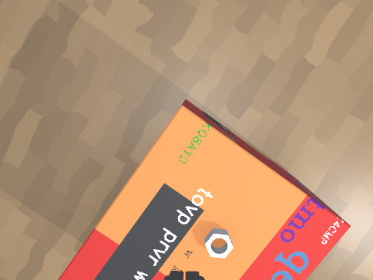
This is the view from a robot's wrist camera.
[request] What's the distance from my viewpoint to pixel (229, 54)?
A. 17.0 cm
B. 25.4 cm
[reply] B
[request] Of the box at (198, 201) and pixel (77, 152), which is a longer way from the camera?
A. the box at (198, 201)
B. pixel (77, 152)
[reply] B
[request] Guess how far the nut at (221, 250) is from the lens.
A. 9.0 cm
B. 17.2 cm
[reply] B
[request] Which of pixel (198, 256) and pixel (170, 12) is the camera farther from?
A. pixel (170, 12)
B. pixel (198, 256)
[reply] A
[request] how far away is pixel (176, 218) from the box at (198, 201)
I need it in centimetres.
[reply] 1.5 cm
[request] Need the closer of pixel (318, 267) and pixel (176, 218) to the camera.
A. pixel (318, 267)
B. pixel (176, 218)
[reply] B
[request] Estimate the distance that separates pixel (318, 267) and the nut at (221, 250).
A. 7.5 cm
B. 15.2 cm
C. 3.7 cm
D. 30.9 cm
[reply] B
